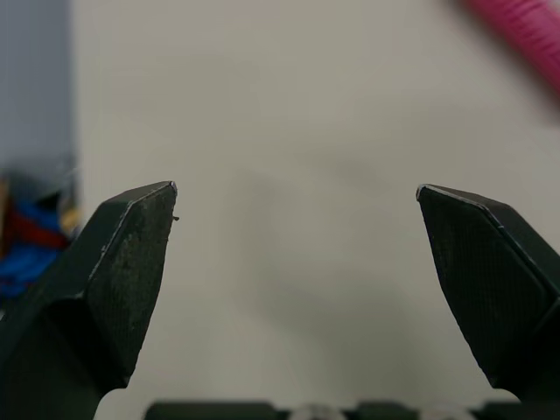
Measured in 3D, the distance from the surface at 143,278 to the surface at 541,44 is 18.6 cm.
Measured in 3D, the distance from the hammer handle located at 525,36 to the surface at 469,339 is 15.2 cm.
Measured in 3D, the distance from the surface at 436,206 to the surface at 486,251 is 2.3 cm.
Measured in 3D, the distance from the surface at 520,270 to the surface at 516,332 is 1.1 cm.
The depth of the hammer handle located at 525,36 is 15.6 cm.
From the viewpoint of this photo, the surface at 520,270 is 6.1 cm away.
